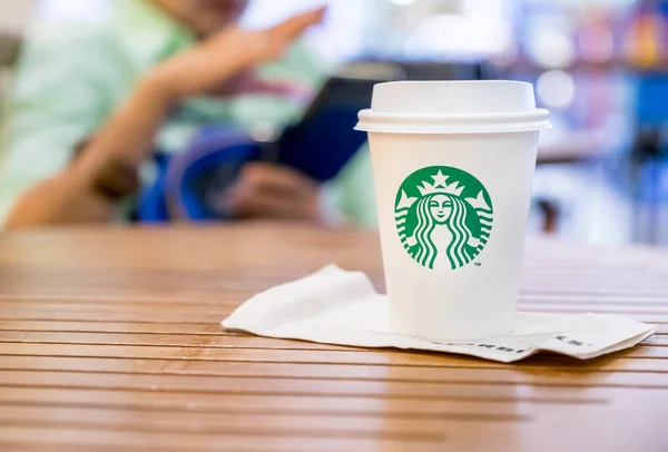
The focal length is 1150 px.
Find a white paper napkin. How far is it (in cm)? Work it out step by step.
Pixel: (370, 323)
Edges: (229, 316), (647, 336)
Size in the image = √((647 - 229)² + (336 - 316)²) = 418 px
Actual size ≈ 19.0 cm
Depth = focal length · actual size / size in the image = 1150 · 19.0 / 418 = 52.3 cm
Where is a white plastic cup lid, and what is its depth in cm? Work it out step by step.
Pixel: (453, 107)
Edges: (360, 111), (547, 111)
Size in the image = 547 - 360 = 187 px
Actual size ≈ 7.8 cm
Depth = focal length · actual size / size in the image = 1150 · 7.8 / 187 = 48.0 cm
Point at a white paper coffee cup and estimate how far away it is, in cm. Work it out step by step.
Pixel: (452, 202)
Edges: (452, 337), (454, 81)
Size in the image = √((454 - 452)² + (337 - 81)²) = 256 px
Actual size ≈ 10.9 cm
Depth = focal length · actual size / size in the image = 1150 · 10.9 / 256 = 49.0 cm
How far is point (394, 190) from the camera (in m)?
0.49
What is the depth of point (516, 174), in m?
0.49
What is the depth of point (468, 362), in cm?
47.1
